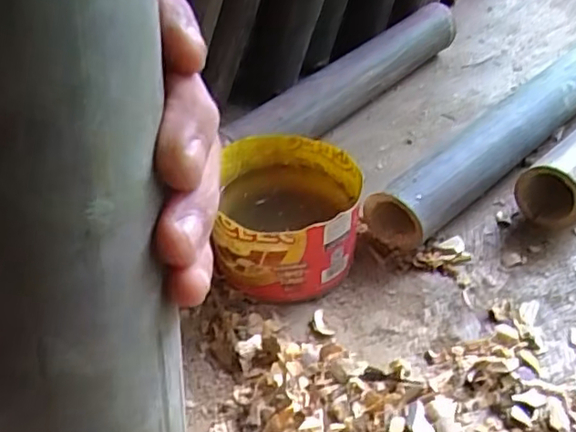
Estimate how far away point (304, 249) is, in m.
0.58
